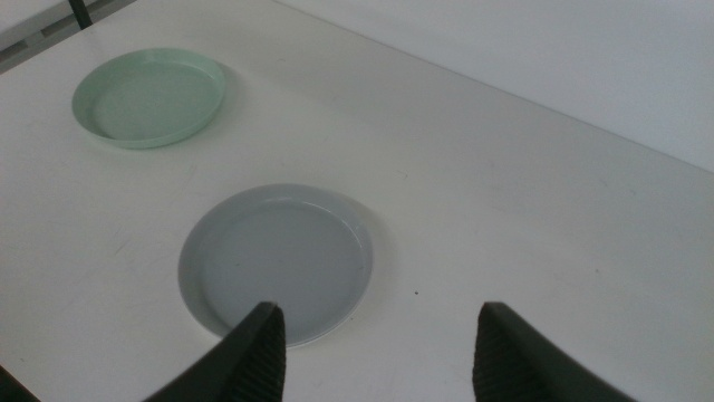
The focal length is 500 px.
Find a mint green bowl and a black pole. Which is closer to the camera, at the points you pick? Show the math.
Mint green bowl: pixel (147, 99), depth ≈ 66.7 cm
Black pole: pixel (83, 16), depth ≈ 75.3 cm
Depths: 66.7 < 75.3
Answer: mint green bowl
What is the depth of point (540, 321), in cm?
47.0
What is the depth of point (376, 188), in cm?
56.9
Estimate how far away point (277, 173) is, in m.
0.585
